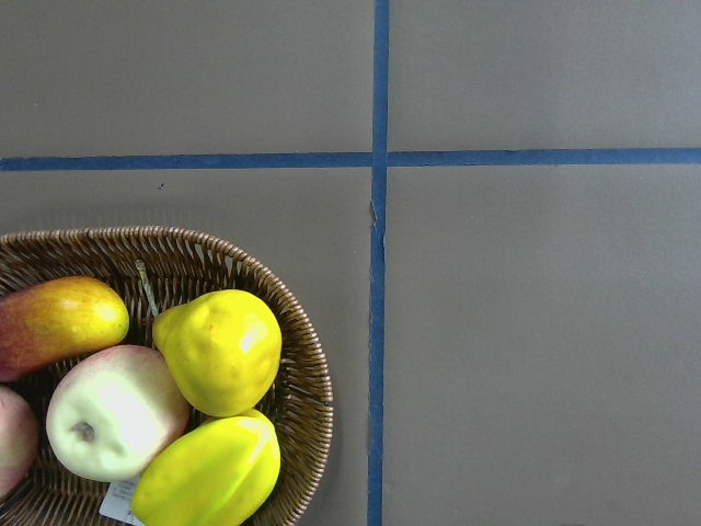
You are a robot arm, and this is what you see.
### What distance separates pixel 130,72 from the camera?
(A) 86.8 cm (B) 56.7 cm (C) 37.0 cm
(C)

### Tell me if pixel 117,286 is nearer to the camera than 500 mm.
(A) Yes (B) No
(A)

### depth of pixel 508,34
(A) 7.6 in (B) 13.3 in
(B)

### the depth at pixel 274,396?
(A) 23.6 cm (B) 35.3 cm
(B)

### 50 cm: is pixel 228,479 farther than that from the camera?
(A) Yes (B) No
(B)

